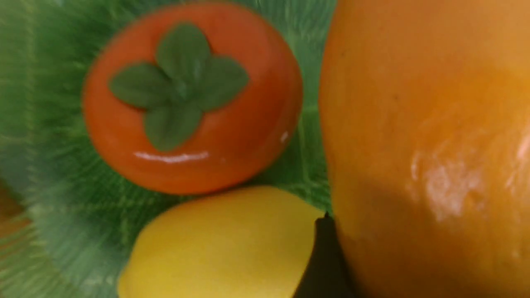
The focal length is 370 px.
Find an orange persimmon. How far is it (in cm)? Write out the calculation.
Pixel: (238, 141)
Opposite edges: (83, 112), (302, 85)
Apparent size = √((302 − 83)² + (112 − 85)²) = 221 px
True size ≈ 8.8 cm
Distance from the camera = focal length × true size ÷ apparent size = 370 × 8.8 ÷ 221 = 14.7 cm
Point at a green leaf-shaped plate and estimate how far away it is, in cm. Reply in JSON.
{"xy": [91, 210], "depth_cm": 19.4}
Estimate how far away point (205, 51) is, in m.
0.144
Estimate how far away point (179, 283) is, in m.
0.131
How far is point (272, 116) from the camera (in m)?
0.145
